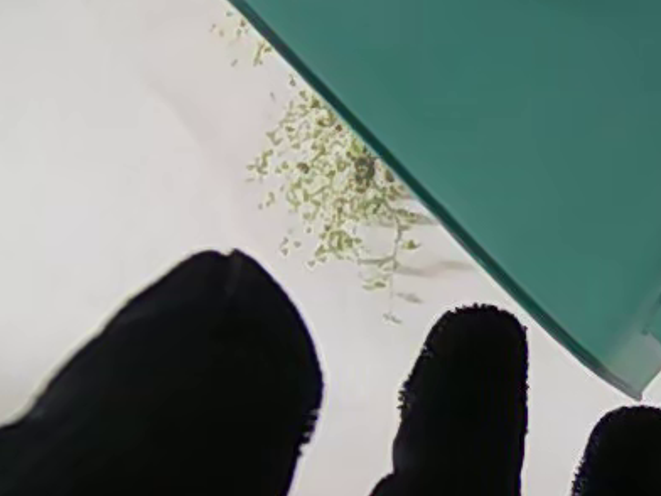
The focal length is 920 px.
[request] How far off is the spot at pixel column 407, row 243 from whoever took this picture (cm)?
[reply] 75.2 centimetres
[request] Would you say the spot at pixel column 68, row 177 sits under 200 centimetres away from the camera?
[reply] Yes
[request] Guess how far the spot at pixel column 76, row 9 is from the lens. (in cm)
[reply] 103.2 centimetres
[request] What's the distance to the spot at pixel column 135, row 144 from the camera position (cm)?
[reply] 92.9 centimetres
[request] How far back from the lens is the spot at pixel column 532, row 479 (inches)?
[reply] 25.3 inches
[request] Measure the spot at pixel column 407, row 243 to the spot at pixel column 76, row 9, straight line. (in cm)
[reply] 47.5 centimetres
